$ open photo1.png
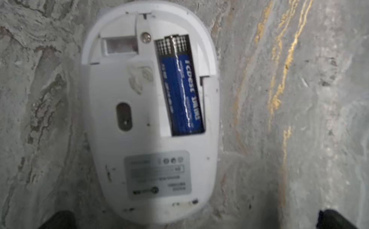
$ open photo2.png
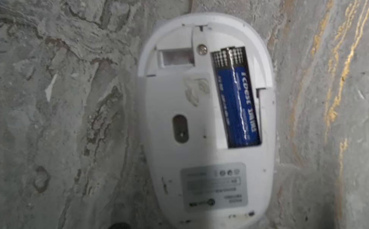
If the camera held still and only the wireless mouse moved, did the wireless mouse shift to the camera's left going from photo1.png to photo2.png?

no

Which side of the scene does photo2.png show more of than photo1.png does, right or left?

left

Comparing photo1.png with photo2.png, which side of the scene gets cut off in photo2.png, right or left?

right

